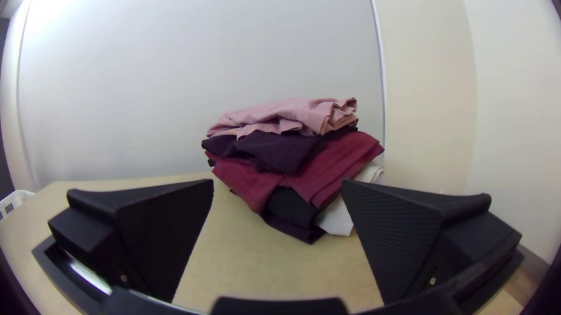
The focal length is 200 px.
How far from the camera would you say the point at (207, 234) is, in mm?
Depth: 278 millimetres.
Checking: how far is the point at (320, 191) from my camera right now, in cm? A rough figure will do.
Somewhere near 24 centimetres.
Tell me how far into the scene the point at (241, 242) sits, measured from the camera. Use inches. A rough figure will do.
I'd say 10 inches.
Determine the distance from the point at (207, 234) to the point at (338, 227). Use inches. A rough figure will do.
Estimated: 8 inches.
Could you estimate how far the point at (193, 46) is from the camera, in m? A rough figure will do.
0.53 metres from the camera.
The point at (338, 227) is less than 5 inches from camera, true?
no
